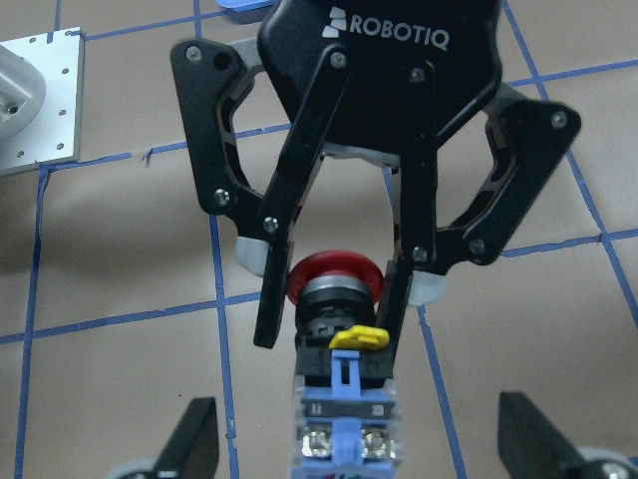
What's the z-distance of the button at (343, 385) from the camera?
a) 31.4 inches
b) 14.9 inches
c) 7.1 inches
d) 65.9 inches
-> c) 7.1 inches
